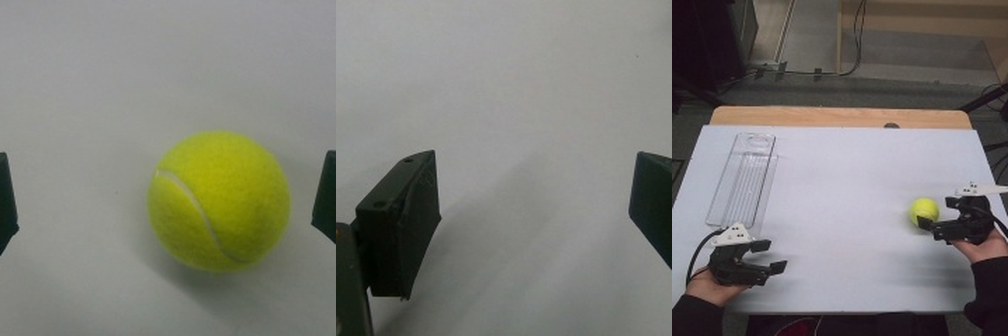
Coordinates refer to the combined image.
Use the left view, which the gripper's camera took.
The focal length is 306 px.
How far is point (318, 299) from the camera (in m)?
0.146
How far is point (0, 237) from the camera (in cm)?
7.7
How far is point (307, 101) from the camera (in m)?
0.200
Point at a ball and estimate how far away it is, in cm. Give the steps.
Position in the image: (220, 202)
Edges: (168, 151), (268, 252)
Size in the image = sqrt((268 - 168)^2 + (252 - 151)^2) = 142 px
Actual size: about 6.0 cm
Depth = focal length * actual size / size in the image = 306 * 6.0 / 142 = 12.9 cm
